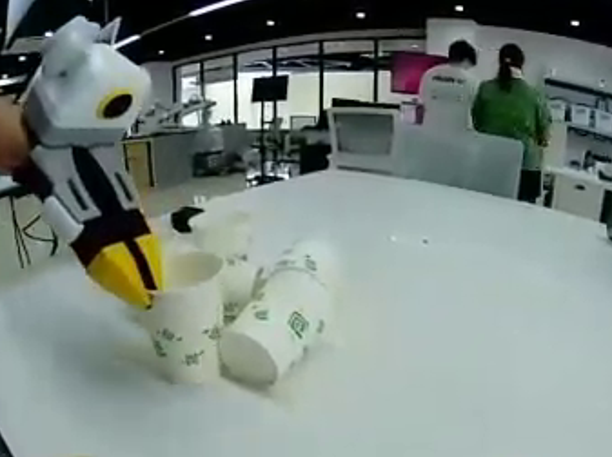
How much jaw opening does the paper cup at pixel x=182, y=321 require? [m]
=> 0.055
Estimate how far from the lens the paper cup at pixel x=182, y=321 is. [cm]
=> 24.8
